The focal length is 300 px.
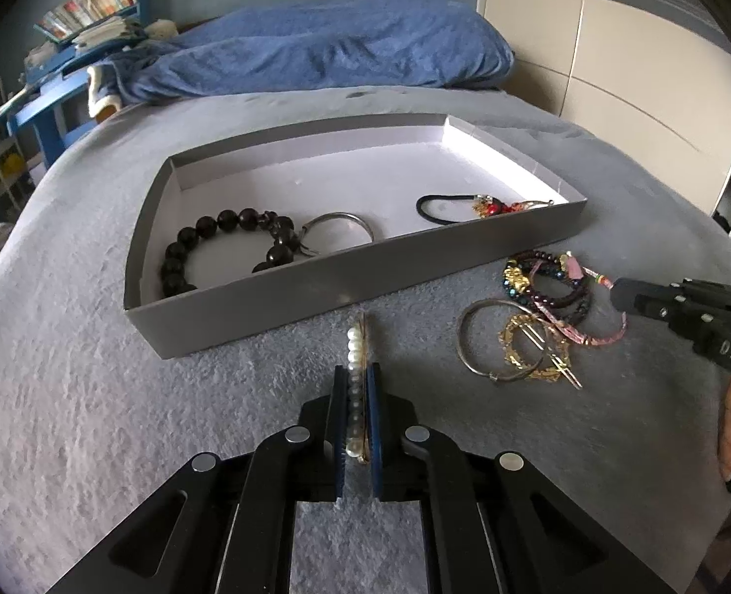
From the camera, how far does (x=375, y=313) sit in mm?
143

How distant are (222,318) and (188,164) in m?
0.186

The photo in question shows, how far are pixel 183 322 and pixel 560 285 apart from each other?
20.5 cm

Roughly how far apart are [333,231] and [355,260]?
69mm

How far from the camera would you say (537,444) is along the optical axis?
9.8 cm

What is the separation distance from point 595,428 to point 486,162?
9.99 inches

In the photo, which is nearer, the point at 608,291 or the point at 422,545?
the point at 422,545

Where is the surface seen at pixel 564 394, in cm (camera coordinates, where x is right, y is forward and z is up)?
(9.1, 11.3, -4.4)

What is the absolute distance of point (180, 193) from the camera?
0.219 metres

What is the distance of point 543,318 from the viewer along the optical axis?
13.9cm

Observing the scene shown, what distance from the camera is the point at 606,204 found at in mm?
267

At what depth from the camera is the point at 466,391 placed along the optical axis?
116mm

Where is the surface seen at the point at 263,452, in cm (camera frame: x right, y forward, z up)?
(-2.6, 6.9, -4.0)

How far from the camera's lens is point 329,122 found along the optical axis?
24.8cm

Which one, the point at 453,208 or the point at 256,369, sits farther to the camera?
the point at 453,208

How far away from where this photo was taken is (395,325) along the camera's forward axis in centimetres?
13.9

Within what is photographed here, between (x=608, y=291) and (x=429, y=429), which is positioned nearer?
(x=429, y=429)

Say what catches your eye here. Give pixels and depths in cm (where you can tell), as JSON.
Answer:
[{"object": "blue duvet", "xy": [320, 54], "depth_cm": 67.3}, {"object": "silver ring bangle", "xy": [341, 224]}, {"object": "black bead bracelet", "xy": [221, 244]}, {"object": "pearl hair clip", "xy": [354, 343], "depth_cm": 12.6}, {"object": "grey tray", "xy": [309, 291], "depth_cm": 12.4}, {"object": "red charm", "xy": [493, 209]}]
